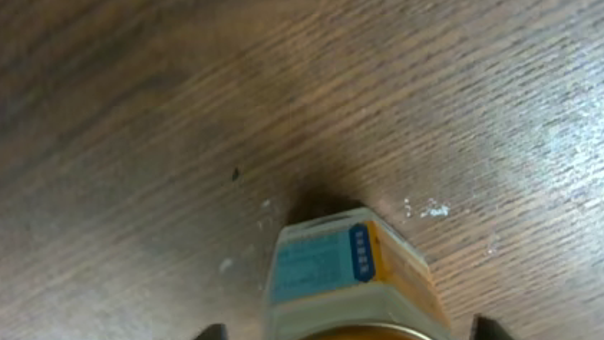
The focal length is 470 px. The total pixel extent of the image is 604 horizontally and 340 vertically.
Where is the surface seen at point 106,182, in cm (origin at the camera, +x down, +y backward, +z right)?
(0.3, -11.5, -4.7)

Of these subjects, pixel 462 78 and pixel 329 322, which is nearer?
pixel 329 322

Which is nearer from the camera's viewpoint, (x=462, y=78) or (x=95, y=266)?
(x=462, y=78)

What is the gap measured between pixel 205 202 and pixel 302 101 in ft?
0.116

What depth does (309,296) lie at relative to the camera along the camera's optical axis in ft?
0.291

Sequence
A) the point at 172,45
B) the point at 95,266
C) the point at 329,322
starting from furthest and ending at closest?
the point at 95,266 → the point at 172,45 → the point at 329,322

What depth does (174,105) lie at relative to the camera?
106 mm

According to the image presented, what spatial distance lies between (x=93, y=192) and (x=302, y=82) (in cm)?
5.8

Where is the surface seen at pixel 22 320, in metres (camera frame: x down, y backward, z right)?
(0.042, -0.134, -0.078)

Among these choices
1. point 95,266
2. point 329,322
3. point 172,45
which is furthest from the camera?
point 95,266

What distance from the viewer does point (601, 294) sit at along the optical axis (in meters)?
0.128

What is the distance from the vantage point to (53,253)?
0.124 m

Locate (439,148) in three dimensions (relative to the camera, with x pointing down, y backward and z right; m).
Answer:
(-0.005, -0.109, 0.033)

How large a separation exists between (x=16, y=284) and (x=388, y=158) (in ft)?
0.342

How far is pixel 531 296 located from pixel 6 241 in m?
0.142

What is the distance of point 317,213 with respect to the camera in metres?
0.118

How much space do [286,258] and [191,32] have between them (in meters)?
0.053

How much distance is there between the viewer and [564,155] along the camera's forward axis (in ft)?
0.359

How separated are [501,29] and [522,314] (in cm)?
8.3

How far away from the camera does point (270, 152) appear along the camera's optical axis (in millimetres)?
111

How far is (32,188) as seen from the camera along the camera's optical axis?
0.380ft

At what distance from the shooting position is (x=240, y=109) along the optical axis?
106 mm
